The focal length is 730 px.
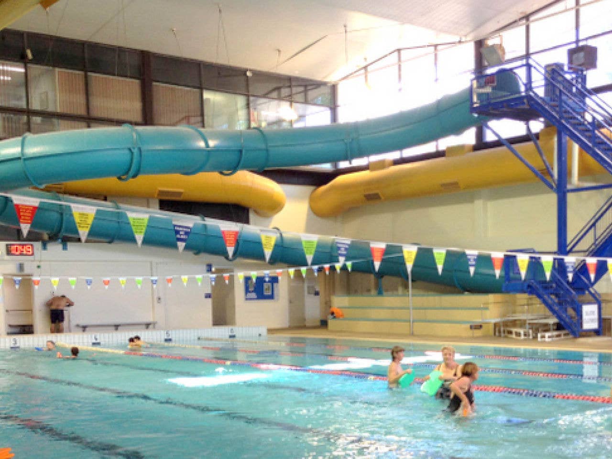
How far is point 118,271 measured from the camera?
20.1 meters

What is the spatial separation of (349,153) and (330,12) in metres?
5.21

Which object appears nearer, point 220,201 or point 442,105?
point 442,105

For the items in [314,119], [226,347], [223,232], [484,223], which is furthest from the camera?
[314,119]

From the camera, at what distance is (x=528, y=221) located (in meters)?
18.5

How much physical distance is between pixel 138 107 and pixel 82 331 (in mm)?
6213

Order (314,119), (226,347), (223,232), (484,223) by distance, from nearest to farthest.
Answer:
(223,232)
(226,347)
(484,223)
(314,119)

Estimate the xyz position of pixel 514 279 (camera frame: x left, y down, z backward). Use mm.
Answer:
(-4690, 1136, -16547)

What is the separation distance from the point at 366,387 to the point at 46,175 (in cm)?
660

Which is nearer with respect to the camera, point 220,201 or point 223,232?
point 223,232

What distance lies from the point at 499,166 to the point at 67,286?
1152 cm

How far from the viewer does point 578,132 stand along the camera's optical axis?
1377 centimetres

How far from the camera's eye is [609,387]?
906 cm

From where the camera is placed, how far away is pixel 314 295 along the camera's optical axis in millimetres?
23906

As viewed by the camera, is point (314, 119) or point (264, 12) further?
point (314, 119)

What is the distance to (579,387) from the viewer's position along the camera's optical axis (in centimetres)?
920

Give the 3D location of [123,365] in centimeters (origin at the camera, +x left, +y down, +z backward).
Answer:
(328, 244, -1319)

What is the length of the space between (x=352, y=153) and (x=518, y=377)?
631 cm

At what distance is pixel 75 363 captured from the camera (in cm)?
1376

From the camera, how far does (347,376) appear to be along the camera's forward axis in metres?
10.8

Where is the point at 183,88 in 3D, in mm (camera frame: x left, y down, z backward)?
(3518, -4055, -21156)

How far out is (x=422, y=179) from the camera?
19594mm

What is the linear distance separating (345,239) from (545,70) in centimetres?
512
